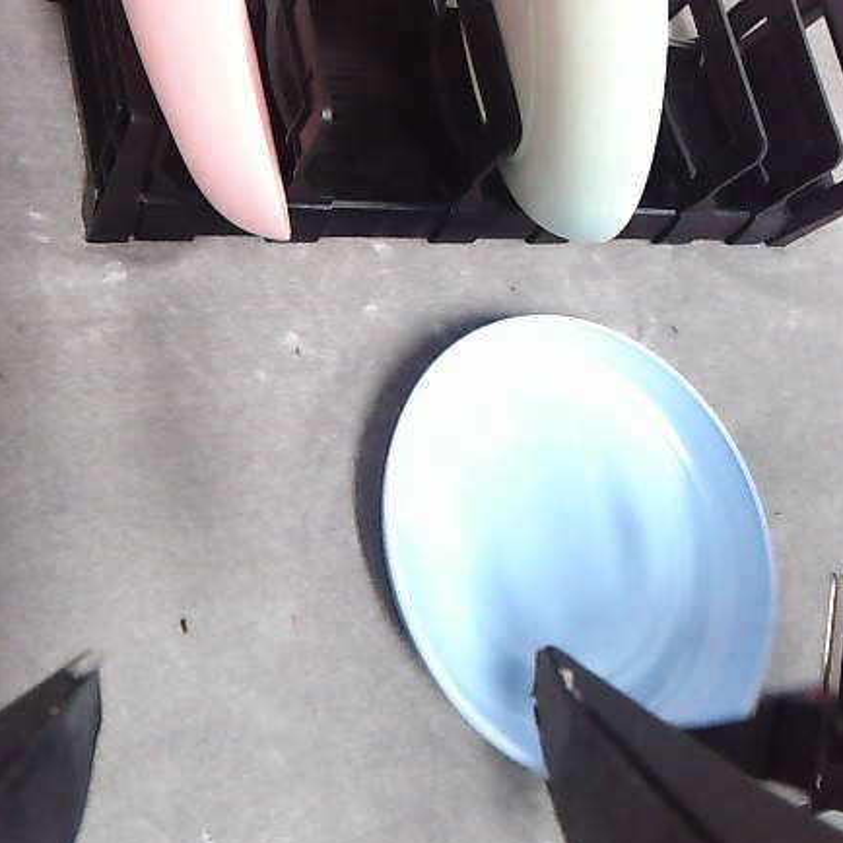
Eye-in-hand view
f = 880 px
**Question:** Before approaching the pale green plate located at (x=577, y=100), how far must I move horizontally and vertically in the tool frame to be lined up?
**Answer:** 8.3 centimeters to the right, then 8.2 centimeters up

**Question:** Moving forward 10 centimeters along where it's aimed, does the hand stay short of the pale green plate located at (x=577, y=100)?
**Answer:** yes

